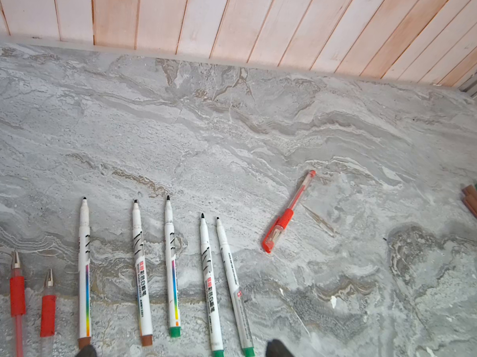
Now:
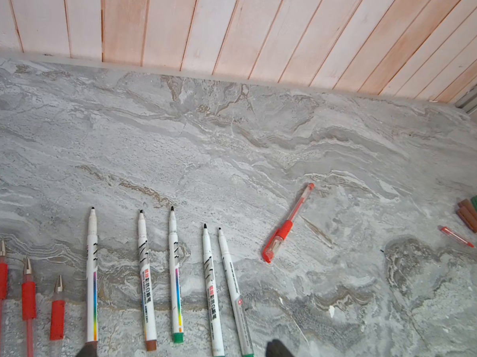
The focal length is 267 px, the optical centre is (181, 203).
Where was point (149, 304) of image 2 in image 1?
[144, 298]
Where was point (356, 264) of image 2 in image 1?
[359, 253]
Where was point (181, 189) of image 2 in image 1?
[178, 178]
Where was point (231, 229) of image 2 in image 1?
[230, 218]
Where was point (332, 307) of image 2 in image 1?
[334, 297]
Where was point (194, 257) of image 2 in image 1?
[191, 248]
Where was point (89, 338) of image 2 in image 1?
[82, 333]
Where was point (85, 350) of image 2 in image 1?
on the gripper
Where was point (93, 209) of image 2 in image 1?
[84, 200]
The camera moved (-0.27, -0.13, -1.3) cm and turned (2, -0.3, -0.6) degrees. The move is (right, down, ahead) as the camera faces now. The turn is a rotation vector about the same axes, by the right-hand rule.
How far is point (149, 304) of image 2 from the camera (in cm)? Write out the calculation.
In image 1: (144, 298)
Lens distortion: small, but non-square pixels can throw off triangulation
Depth by eye ≈ 24.8 cm
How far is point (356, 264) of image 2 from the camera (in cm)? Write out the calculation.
In image 1: (359, 253)
Lens distortion: small
With the camera's turn undone = (359, 253) rotated by (-2, 0.3, 0.6) degrees = (362, 265)
Shift in x = 362 − 356 = 6 px, too small to triangulate
Depth by eye ≈ 34.2 cm
